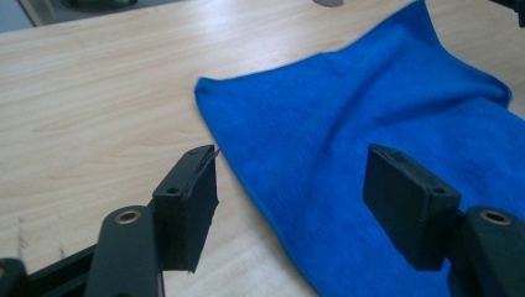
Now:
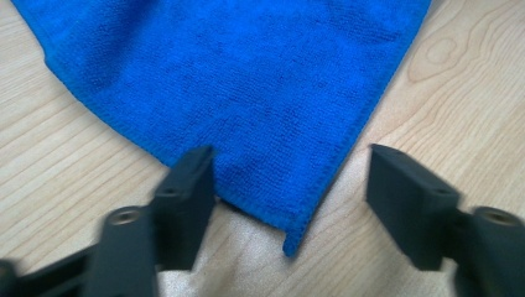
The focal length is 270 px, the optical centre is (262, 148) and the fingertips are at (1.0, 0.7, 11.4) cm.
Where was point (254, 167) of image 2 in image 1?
out of view
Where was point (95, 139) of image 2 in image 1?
[287, 288]
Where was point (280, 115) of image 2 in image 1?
out of view
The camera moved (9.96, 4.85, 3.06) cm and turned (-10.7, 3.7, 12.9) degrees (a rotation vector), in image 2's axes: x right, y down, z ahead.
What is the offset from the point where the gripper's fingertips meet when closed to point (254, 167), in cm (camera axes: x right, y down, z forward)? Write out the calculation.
Match in image 1: out of view, so can't triangulate
Depth by eye ≈ 10.1 cm
Right of the camera = (x - centre x) × depth / focal length = (254 - 262) × 10.1 / 270 = -0.3 cm
Down from the camera = (y - centre y) × depth / focal length = (167 - 148) × 10.1 / 270 = 0.7 cm
From the fingertips = (right, down, depth) - fingertips = (-0.3, 0.7, 10.1) - (1.0, 0.7, 11.4) = (-1.3, 0.0, -1.3) cm
Between the fingers? yes
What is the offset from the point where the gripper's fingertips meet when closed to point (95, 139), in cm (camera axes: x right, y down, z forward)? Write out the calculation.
Match in image 1: (287, 288)
Lens distortion: small
Corrected for the turn = (287, 288) rotated by (10.7, -3.7, -12.9) degrees = (291, 222)
Shift in x = 291 - 95 = 196 px
Pixels from centre = 291 - 262 = 29 px
Depth = (focal length × move right - pixels from centre × move ahead) / shift = (270 × 9.96 - 29 × 3.06) / 196 = (2689.2 - 88.74) / 196 = 2600.46 / 196 = 13.3 cm
Right of the camera = (x - centre x) × depth / focal length = (95 - 262) × 13.3 / 270 = -8.2 cm
Down from the camera = (y - centre y) × depth / focal length = (139 - 148) × 13.3 / 270 = -0.4 cm
From the fingertips = (right, down, depth) - fingertips = (-8.2, -0.4, 13.3) - (1.0, 0.7, 11.4) = (-9.2, -1.1, 1.9) cm
Between the fingers? no
